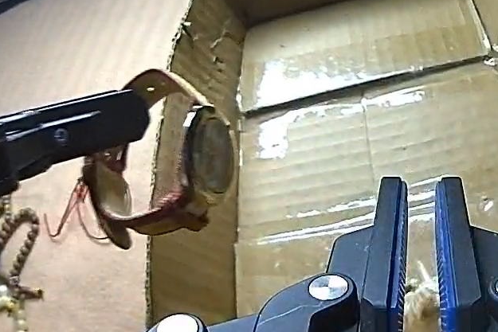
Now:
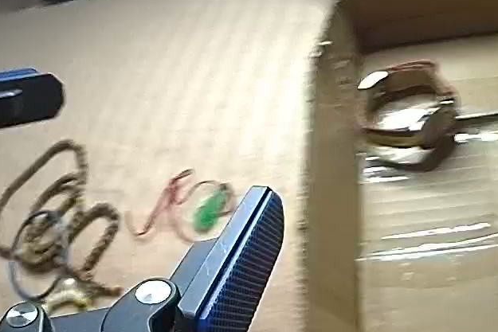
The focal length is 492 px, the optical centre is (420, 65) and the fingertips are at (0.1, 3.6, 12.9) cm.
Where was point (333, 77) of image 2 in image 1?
[207, 57]
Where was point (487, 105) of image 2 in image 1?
[369, 70]
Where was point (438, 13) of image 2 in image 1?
out of view
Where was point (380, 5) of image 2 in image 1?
out of view
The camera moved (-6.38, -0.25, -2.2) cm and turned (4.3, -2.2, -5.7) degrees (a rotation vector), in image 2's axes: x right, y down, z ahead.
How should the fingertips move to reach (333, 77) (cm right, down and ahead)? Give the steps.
Same point in image 1: (207, 57)
Lens distortion: too large to triangulate
Estimated depth: about 29.4 cm
Right of the camera = (x - centre x) * depth / focal length = (333 - 420) * 29.4 / 492 = -5.2 cm
Down from the camera = (y - centre y) * depth / focal length = (77 - 65) * 29.4 / 492 = 0.7 cm
Offset = (right, down, depth) - fingertips = (-5.2, 0.7, 29.4) - (0.1, 3.6, 12.9) = (-5.3, -2.9, 16.5) cm
Between the fingers? no
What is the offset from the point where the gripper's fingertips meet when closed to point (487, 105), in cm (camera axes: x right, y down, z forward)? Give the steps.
Same point in image 1: (369, 70)
Lens distortion: small
Corrected for the turn = (369, 70) rotated by (-4.3, 2.2, 5.7) degrees = (386, 103)
Disparity in x = 386 - 487 = -101 px
Pixels from centre = 386 - 420 = -34 px
Depth = (focal length * move right - pixels from centre * move ahead) / disparity = (492 * (-6.38) - (-34) * (-2.2)) / (-101) = (-3138.96 - 74.8) / (-101) = -3213.76 / (-101) = 31.8 cm
Right of the camera = (x - centre x) * depth / focal length = (487 - 420) * 31.8 / 492 = 4.3 cm
Down from the camera = (y - centre y) * depth / focal length = (105 - 65) * 31.8 / 492 = 2.6 cm
Offset = (right, down, depth) - fingertips = (4.3, 2.6, 31.8) - (0.1, 3.6, 12.9) = (4.2, -1.0, 18.9) cm
Between the fingers? no
